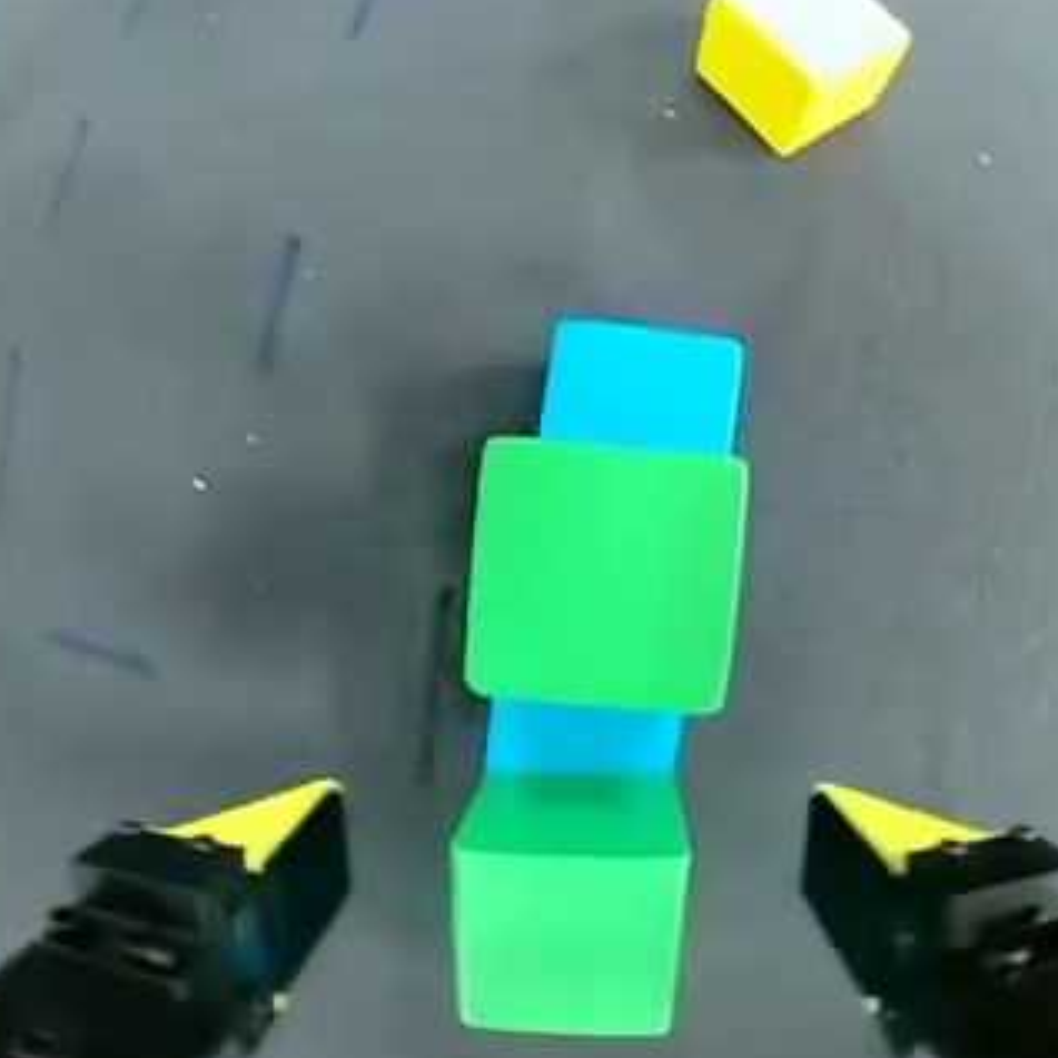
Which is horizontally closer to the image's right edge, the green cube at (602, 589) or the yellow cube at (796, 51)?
the yellow cube
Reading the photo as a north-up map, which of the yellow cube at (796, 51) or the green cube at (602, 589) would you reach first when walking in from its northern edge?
the yellow cube
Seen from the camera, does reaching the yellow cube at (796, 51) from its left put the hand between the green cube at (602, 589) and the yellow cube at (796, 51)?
yes
